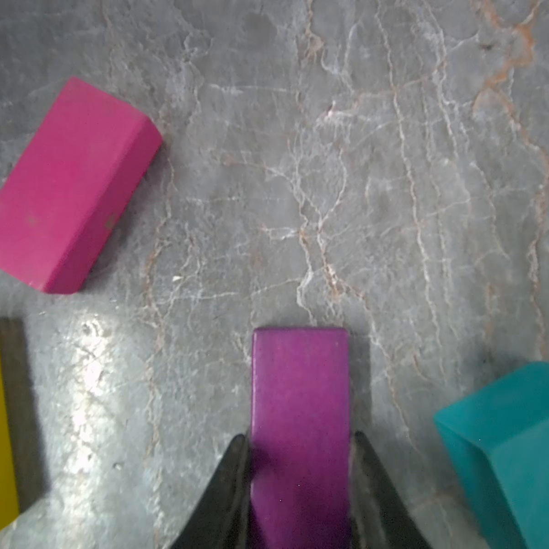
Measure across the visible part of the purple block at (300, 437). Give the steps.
True size ≈ 2.9 cm
Opposite edges: (249, 438), (350, 437)
Apparent size = √((350 - 249)² + (438 - 437)²) = 101 px
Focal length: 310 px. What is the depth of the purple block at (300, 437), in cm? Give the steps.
Depth = focal length × true size / apparent size = 310 × 2.9 / 101 = 8.9 cm
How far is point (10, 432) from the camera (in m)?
0.100
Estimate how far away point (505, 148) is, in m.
0.116
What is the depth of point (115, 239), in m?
0.108
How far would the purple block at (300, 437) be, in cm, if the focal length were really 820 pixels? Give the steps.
Depth = focal length × true size / apparent size = 820 × 2.9 / 101 = 23.5 cm
